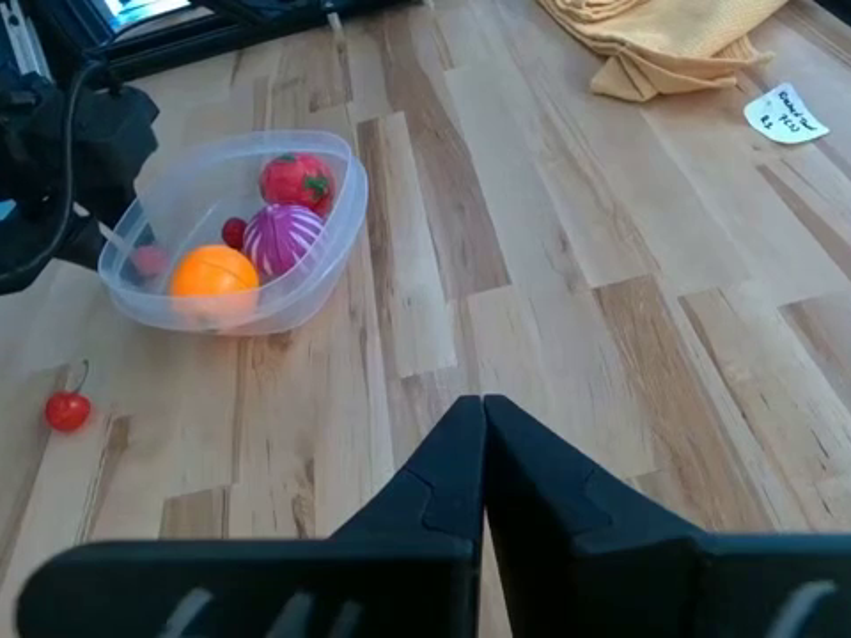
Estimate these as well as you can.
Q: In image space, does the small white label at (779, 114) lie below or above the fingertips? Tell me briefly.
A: The small white label at (779, 114) appears above the fingertips in the camera image.
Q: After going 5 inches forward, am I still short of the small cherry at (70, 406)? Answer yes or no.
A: Yes
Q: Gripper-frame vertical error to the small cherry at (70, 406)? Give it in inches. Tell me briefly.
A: Shift 4.7 inches down.
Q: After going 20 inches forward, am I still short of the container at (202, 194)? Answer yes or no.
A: No
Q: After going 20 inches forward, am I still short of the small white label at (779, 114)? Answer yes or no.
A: No
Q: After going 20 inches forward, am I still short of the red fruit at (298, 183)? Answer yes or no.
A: No
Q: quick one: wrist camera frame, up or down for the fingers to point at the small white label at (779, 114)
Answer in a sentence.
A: In my own camera frame, to point at the small white label at (779, 114) I have to go up.
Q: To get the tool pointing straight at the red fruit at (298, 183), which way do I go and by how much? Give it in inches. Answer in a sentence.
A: The end effector points straight at the red fruit at (298, 183) after shifting 4.1 inches left and 0.2 inches up.
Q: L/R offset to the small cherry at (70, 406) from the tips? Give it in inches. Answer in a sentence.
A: The side offset from the fingertips to the small cherry at (70, 406) works out to 9.3 inches left.
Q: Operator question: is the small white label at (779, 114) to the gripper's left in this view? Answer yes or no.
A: No
